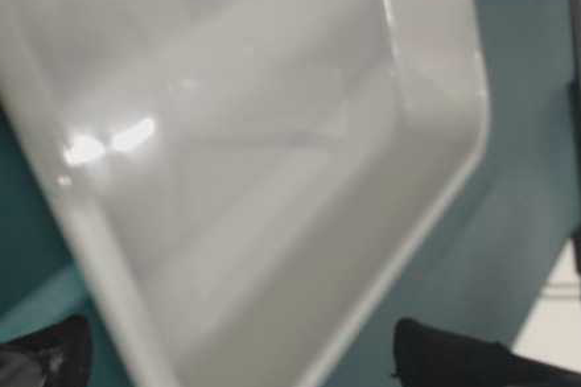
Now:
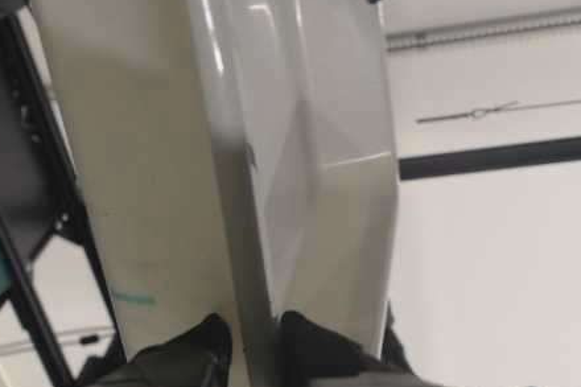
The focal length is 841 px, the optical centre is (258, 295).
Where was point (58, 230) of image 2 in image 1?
out of view
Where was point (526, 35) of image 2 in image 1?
out of view
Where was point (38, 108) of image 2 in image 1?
out of view
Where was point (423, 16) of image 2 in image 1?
out of view
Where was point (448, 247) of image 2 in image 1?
out of view
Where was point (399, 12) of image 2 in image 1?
out of view
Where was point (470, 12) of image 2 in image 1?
out of view
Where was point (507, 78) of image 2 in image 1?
out of view
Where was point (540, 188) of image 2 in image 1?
out of view
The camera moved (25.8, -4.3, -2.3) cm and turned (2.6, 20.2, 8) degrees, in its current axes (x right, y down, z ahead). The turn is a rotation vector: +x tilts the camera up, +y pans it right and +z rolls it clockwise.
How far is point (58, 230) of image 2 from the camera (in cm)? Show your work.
Match in image 1: out of view, so can't triangulate
Depth by eye ≈ 98.8 cm
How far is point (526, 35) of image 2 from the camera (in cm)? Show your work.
Match in image 1: out of view, so can't triangulate
Depth by eye ≈ 127.8 cm
